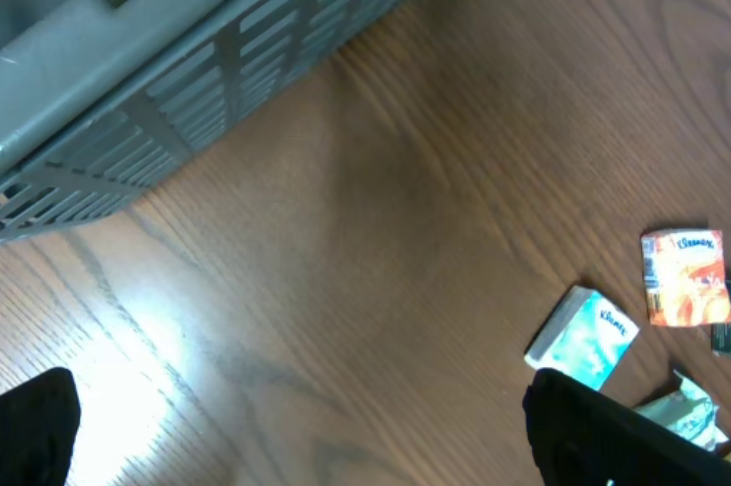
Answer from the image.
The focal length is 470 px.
right shift needed to reach the packet @ (684, 410)? Answer yes or no.

Yes

In the eye-in-hand camera, how far vertically is the packet @ (684, 410) from the gripper's approach line, in centimeters?

20.9 cm down

Does the small Kleenex pack appear on the right-hand side relative to the gripper? Answer yes or no.

Yes

Where's the snack bag @ (684, 252) relative to the claw, left or right?

Right

How far does the hand need to go straight ahead to be even with the packet @ (684, 410), in centimeters?

18.9 cm

Along the line the hand is pointing, how far ahead of the fingertips does the small Kleenex pack lie, in centimeters?

20.8 cm

